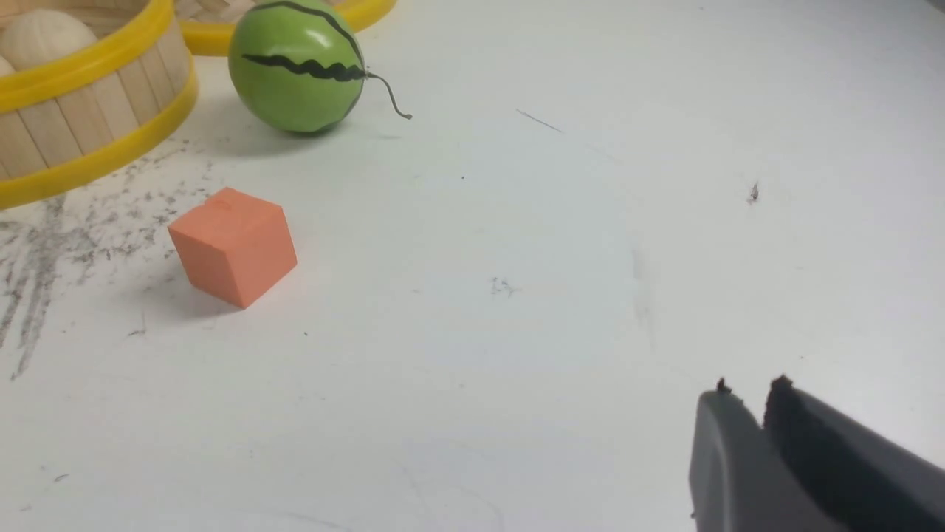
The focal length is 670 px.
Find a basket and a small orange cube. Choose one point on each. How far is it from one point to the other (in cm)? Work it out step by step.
Basket: at (93, 106), depth ≈ 36.4 cm
Small orange cube: at (231, 239), depth ≈ 28.8 cm
Offset across the image ≈ 12.9 cm
Depth offset = 36.4 − 28.8 = 7.6 cm
Distance = √(offset across the image² + depth offset²) = √(12.9² + 7.6²) = 15.0 cm
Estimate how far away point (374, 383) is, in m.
0.27
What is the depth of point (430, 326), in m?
0.29
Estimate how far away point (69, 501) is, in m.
0.24
